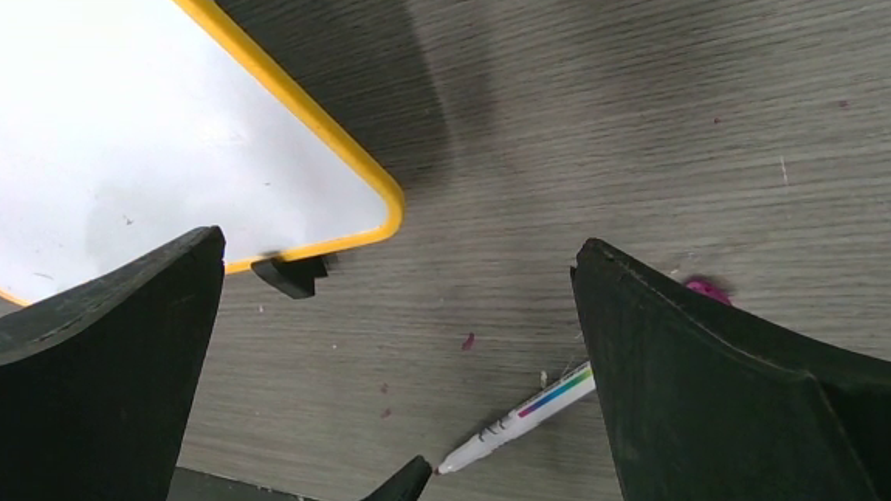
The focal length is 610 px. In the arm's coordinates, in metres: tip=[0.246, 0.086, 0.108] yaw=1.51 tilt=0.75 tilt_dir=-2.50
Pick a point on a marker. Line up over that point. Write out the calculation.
Marker: pixel (575, 385)
Spot straight below the gripper: (531, 154)
Error right in the picture: about 0.027 m
Error up in the picture: about -0.087 m
Picture right, in the arm's axes = (cos(yaw), sin(yaw)) = (cos(1.51), sin(1.51)) = (0.061, 0.998)
Picture up, in the arm's axes = (-sin(yaw), cos(yaw)) = (-0.998, 0.061)
Move = error right * picture right + error up * picture up = 0.027 * (0.061, 0.998) + (-0.087) * (-0.998, 0.061) = (0.088, 0.022) m
Target = tip + move = (0.246, 0.086) + (0.088, 0.022) = (0.334, 0.108) m
Length of the move = sqrt(0.088^2 + 0.022^2) = 0.091 m
Lined up before moving (within 0.02 m)? 0.091 >= 0.02, so no
